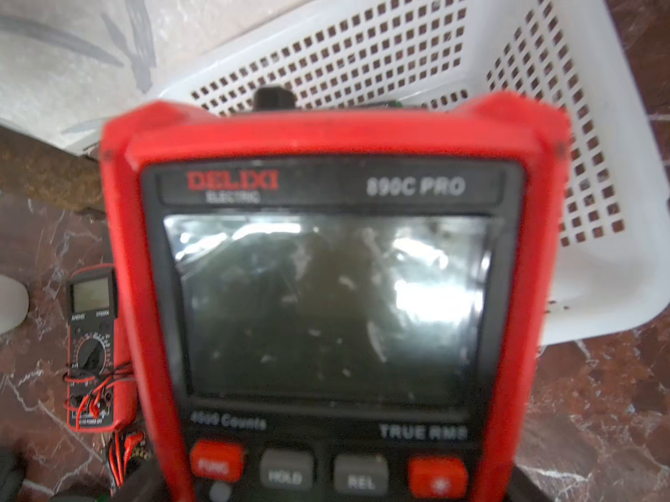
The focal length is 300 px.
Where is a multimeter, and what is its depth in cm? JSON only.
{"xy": [336, 248], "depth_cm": 5.1}
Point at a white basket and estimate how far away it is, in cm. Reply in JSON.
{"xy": [423, 53], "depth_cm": 26.7}
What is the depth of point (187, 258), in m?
0.054
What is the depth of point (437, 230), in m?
0.049
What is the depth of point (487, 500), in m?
0.061
